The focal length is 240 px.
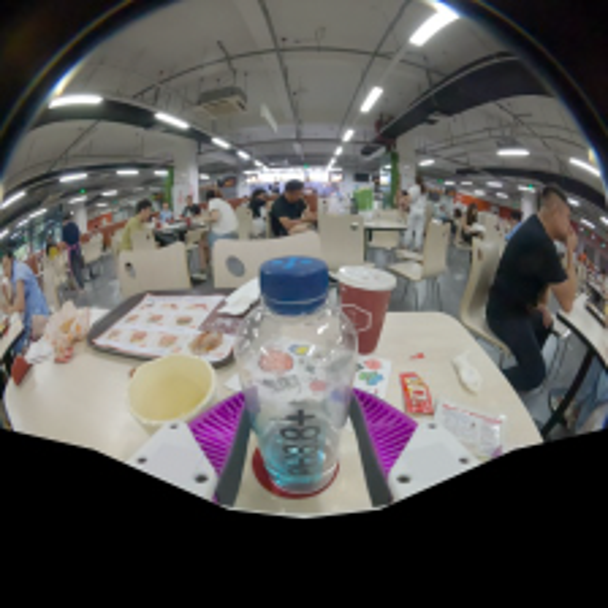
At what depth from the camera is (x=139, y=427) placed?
0.709 feet

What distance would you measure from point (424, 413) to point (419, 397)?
0.091 ft

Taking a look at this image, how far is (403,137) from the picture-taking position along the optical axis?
4859 millimetres

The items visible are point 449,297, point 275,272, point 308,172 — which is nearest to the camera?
point 275,272

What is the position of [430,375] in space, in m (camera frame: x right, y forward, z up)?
(0.191, 0.315, -0.112)

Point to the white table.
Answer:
(82, 408)

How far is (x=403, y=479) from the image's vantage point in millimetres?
57

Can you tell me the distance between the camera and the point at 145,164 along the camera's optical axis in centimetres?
506.6

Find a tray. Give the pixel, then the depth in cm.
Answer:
[158, 329], 42.7 cm

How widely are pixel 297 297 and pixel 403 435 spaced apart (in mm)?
75

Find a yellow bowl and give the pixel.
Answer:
(169, 389)

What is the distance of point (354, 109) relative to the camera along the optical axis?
3980 mm

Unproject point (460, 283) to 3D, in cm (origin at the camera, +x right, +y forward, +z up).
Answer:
(224.7, 291.0, 27.7)

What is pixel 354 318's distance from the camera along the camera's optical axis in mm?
348

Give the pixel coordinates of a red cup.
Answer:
(365, 305)

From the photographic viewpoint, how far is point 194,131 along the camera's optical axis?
368.5 centimetres

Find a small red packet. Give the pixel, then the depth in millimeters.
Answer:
[416, 394], 279 millimeters

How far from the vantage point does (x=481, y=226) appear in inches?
116.52

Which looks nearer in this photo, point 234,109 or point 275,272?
point 275,272

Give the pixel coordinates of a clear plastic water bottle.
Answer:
(299, 381)

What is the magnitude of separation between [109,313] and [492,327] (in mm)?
1506

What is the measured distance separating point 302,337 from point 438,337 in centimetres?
41.2

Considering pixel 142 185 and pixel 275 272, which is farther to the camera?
pixel 142 185
